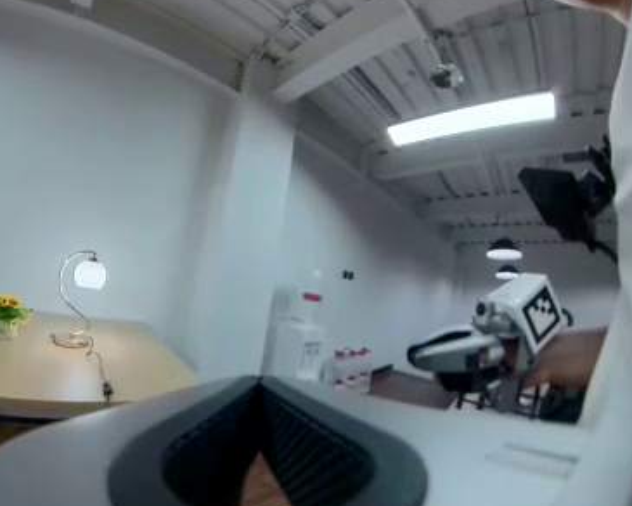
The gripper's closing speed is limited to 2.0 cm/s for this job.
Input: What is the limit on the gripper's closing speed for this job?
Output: The gripper's closing speed is limited to 2.0 cm/s.
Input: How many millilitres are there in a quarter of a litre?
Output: 250 millilitres
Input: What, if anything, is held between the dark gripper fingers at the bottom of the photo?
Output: Nothing that can be seen
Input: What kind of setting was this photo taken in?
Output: It is an indoor room with white walls and exposed ceiling beams.
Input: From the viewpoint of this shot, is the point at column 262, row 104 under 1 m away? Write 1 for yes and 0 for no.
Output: 0
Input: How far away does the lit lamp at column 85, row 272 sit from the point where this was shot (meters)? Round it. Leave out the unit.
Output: 0.7
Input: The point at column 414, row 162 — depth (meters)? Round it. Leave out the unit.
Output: 2.9
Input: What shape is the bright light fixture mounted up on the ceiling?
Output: A long rectangle
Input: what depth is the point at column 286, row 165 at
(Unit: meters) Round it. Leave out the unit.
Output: 1.9
